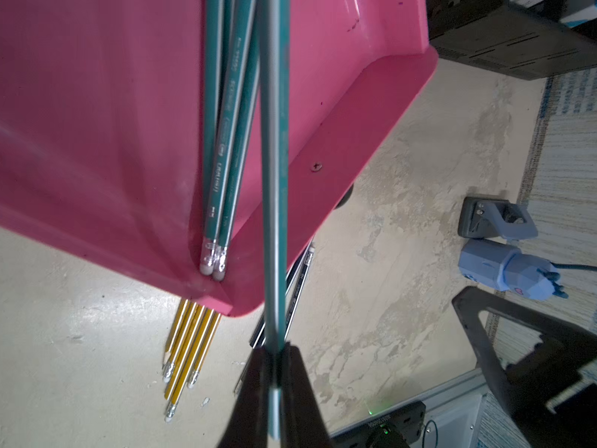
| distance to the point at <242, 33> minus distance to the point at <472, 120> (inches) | -10 |
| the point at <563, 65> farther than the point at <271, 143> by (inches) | 11 |
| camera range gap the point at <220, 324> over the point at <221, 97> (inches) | 6 |
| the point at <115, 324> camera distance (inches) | 8 |
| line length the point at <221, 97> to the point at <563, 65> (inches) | 18 |
